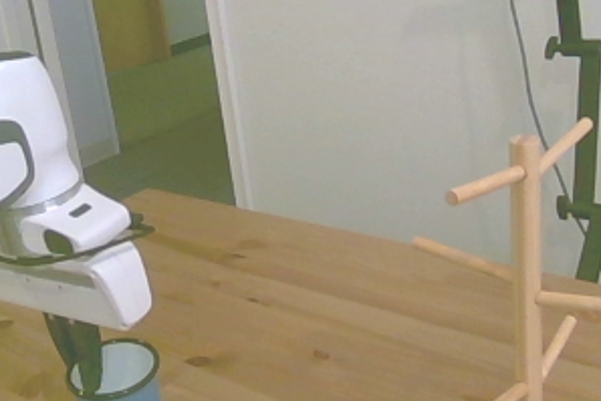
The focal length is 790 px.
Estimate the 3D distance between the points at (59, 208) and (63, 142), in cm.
5.9
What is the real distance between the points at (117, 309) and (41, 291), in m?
0.103
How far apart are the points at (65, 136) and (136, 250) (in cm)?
12.0
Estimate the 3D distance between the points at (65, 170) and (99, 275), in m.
0.099
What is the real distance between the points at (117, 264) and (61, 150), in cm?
11.3
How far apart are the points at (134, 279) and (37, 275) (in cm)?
10.8
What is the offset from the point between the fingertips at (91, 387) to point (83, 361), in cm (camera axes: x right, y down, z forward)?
-0.1, -3.6, -2.9
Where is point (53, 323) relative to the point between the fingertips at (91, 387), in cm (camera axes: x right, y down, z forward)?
-3.2, -7.1, -2.4
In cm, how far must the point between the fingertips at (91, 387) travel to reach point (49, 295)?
11.9
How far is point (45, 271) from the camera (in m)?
0.737
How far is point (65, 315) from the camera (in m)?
0.752
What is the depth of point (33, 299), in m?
0.759
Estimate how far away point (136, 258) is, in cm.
70.5
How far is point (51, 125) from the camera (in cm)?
69.0
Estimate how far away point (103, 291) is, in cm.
69.2
